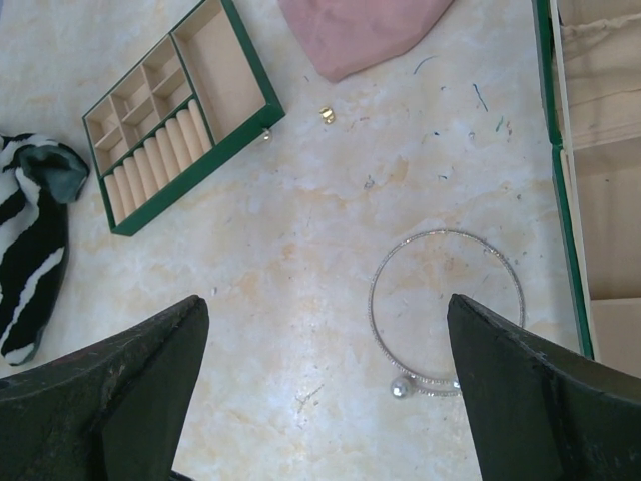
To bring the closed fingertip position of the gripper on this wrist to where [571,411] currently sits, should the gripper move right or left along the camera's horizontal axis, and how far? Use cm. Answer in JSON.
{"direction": "right", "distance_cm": 4.0}

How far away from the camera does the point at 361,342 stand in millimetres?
322

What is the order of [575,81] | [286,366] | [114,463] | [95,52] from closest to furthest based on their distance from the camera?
1. [114,463]
2. [575,81]
3. [286,366]
4. [95,52]

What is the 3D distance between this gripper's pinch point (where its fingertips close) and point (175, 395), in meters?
0.055

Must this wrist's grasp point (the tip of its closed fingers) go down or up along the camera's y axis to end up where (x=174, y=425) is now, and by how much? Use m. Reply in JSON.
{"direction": "down", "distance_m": 0.029}

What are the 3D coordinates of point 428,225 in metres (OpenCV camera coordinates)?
(0.078, -0.010, 0.310)

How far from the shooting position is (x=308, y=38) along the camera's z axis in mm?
363

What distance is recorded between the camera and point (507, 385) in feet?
0.316

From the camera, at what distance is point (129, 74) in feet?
1.535

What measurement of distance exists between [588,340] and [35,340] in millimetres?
556

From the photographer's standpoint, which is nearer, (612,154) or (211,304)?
(612,154)

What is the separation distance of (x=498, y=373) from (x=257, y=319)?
287 millimetres

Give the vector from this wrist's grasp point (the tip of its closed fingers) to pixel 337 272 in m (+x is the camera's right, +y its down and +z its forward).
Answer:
(0.011, 0.003, 0.191)

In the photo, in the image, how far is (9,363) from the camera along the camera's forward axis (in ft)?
1.677

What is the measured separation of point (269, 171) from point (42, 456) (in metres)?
0.333

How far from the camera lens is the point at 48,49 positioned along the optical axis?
1.967 feet

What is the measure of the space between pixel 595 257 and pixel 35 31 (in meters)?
0.744

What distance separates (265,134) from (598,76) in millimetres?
262

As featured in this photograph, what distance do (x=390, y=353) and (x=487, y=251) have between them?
0.099 meters

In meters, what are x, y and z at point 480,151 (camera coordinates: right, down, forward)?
(0.112, -0.062, 0.299)

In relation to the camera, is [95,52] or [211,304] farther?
[95,52]

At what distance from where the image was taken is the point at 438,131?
31.6 cm

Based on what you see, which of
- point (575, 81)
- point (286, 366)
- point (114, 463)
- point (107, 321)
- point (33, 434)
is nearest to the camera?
point (33, 434)

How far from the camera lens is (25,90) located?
0.613m

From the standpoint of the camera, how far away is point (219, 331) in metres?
0.388

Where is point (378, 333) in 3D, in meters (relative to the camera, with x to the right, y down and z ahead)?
(0.043, 0.068, 0.317)

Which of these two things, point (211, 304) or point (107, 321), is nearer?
point (211, 304)
